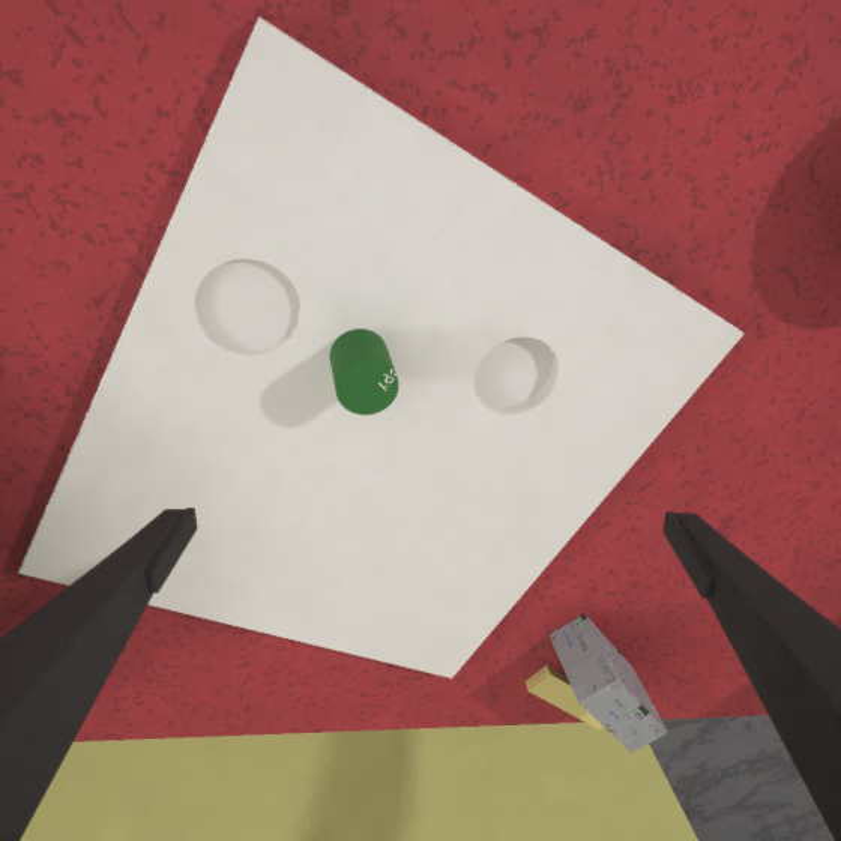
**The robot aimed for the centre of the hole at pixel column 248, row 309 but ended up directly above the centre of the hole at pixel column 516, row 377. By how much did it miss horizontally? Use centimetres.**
9.9 cm.

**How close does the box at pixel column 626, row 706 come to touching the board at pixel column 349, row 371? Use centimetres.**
3.9 cm.

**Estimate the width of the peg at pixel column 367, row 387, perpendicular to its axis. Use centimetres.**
2.0 cm.

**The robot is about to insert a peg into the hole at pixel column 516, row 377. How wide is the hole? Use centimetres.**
3.3 cm.

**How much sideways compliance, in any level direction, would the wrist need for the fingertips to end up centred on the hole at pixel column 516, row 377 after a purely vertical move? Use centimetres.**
6.3 cm.

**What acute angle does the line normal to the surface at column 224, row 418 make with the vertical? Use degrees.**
0 deg.

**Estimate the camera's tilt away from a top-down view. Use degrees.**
34 deg.

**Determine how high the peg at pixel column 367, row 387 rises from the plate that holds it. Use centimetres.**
2.3 cm.

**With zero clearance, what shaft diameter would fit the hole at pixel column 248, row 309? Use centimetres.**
3.3 cm.

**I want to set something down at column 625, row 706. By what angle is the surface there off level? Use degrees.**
0 deg.

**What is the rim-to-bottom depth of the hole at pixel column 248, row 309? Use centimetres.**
0.3 cm.

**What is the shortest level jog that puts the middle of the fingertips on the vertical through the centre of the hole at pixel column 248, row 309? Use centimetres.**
3.8 cm.

